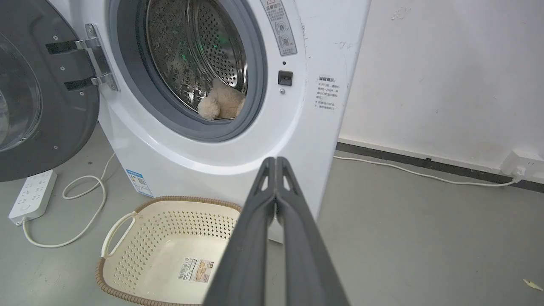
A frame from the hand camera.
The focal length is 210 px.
From the camera, how far is the point at (336,60)?
Answer: 27.4 centimetres
From the camera, how far is the point at (111,225)?
Answer: 66.0 centimetres
From the camera, how far is the point at (140,66)?
Answer: 47.1 centimetres
From the camera, how far is the point at (41,106)?
Answer: 41.6 centimetres
From the camera, how far is the point at (158,225)?
Answer: 58.0 centimetres
